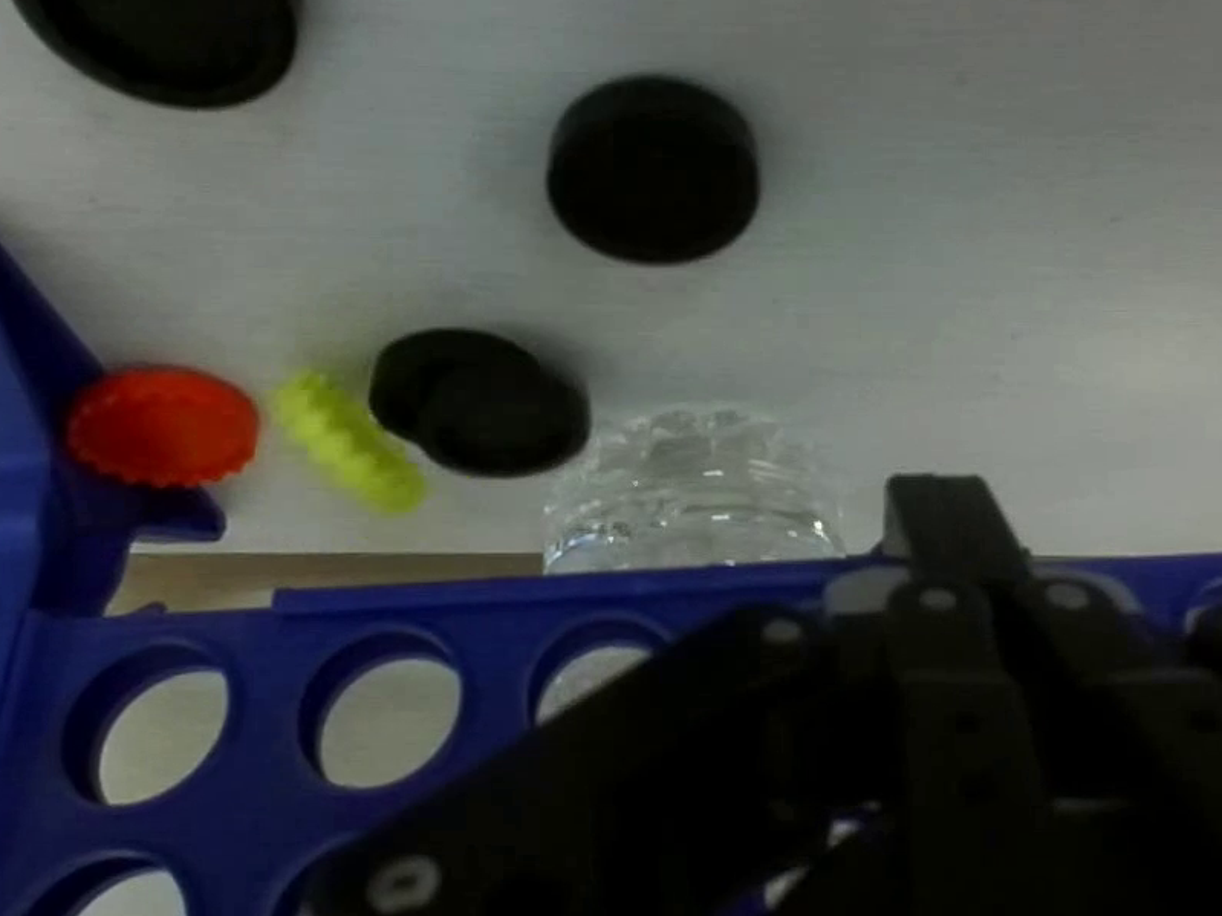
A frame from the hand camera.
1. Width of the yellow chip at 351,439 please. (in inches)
0.6 inches
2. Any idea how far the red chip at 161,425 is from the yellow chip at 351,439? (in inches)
1.3 inches
